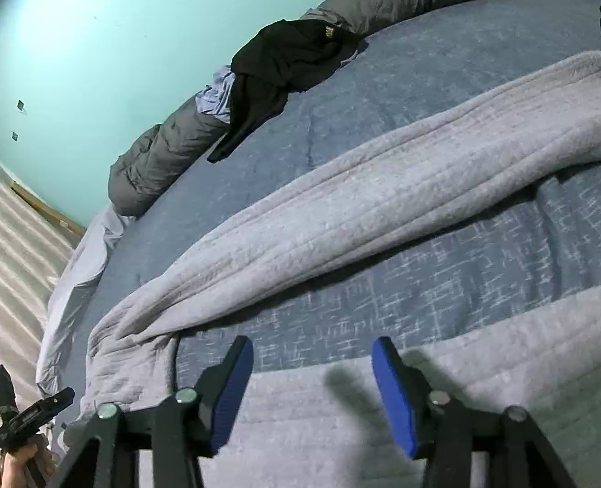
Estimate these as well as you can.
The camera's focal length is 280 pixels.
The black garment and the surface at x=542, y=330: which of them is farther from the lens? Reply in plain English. It's the black garment.
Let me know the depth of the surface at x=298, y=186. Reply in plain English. Maybe 279 millimetres.
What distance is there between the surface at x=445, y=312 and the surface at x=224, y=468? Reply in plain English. Estimated: 193 millimetres.
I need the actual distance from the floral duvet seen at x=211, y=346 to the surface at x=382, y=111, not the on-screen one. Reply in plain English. There isn't a floral duvet in this view.
